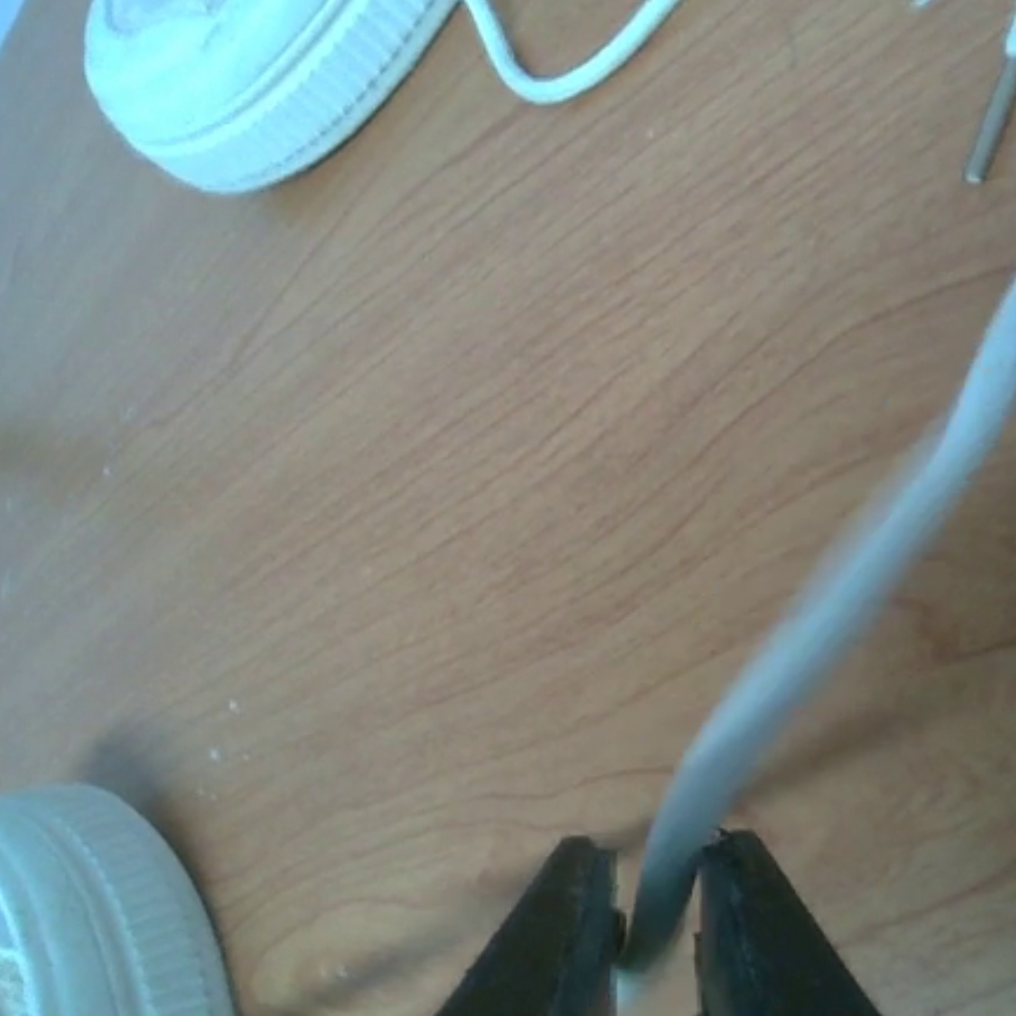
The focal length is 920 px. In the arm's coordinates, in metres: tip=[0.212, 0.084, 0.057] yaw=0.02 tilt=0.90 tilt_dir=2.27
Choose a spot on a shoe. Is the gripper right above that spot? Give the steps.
Shoe: at (59, 960)
Going straight down, the gripper lands at: (876, 844)
Gap right in the picture: about -0.193 m
Gap up in the picture: about -0.038 m
Picture right, in the arm's axes = (cos(yaw), sin(yaw)) = (cos(0.02), sin(0.02)) = (1.000, 0.020)
Picture up, in the arm's axes = (-sin(yaw), cos(yaw)) = (-0.020, 1.000)
Move = gap right * picture right + gap up * picture up = -0.193 * (1.000, 0.020) + (-0.038) * (-0.020, 1.000) = (-0.192, -0.042) m
Goal = tip + move = (0.212, 0.084) + (-0.192, -0.042) = (0.020, 0.042) m
Length of the move = sqrt((-0.192)^2 + (-0.042)^2) = 0.197 m
Lined up (within 0.02 m)? 0.197 >= 0.02, so no
